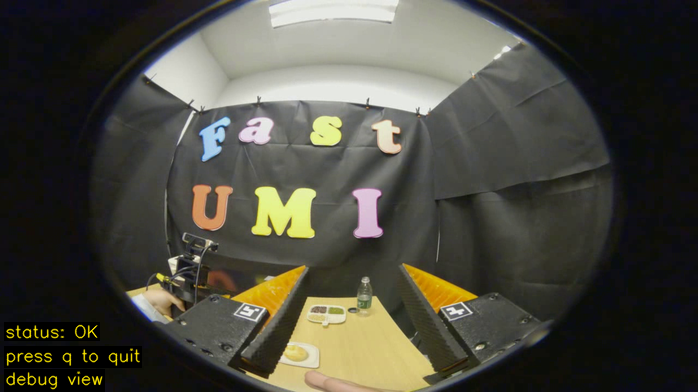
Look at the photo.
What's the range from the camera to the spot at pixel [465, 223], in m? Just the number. 0.719
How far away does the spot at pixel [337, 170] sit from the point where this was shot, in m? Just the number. 0.991
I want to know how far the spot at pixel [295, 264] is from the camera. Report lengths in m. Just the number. 0.837
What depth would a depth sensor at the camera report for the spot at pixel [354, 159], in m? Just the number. 1.009
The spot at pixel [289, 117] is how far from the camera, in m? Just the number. 1.017
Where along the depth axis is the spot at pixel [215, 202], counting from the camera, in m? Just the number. 0.810
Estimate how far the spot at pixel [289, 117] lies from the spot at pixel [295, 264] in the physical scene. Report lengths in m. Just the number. 1.053
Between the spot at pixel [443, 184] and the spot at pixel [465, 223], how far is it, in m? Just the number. 0.315
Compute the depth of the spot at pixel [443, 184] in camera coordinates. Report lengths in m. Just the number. 0.925
